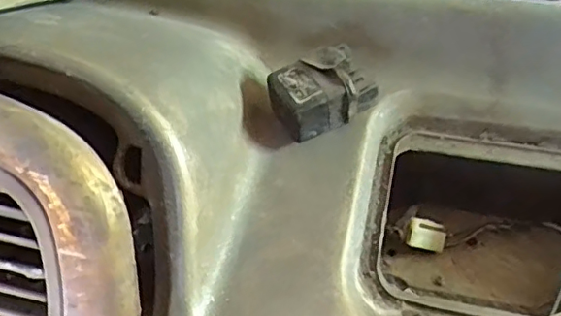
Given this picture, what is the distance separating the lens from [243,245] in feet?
0.980

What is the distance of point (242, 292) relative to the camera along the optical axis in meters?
0.285

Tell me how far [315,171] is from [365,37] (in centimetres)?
9.7

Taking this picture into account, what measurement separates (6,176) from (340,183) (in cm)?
16.9

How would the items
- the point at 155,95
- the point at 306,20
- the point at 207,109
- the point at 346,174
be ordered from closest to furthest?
the point at 155,95 → the point at 207,109 → the point at 346,174 → the point at 306,20

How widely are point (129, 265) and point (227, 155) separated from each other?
8.6cm

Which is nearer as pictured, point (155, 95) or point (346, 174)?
point (155, 95)

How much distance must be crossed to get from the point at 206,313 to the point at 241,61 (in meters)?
0.154

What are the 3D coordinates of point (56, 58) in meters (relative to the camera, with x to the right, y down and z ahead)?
(-0.101, -0.045, 0.258)

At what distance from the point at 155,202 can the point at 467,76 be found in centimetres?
20.7

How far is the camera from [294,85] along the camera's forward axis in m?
0.316

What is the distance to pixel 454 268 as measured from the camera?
344mm

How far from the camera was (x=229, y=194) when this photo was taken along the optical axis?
0.305 meters

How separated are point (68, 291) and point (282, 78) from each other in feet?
0.517

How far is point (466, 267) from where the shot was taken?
343 mm

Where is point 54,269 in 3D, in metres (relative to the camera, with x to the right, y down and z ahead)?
(-0.092, 0.046, 0.234)

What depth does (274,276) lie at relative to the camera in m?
0.288

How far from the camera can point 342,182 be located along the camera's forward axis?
12.56 inches

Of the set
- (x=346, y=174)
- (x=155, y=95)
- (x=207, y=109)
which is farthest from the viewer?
(x=346, y=174)

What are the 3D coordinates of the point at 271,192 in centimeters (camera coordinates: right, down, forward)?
(-0.5, 1.9, 31.7)

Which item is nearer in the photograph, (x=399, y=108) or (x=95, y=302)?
(x=95, y=302)

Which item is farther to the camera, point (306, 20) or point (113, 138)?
point (306, 20)

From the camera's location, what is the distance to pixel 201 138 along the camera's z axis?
0.917 feet
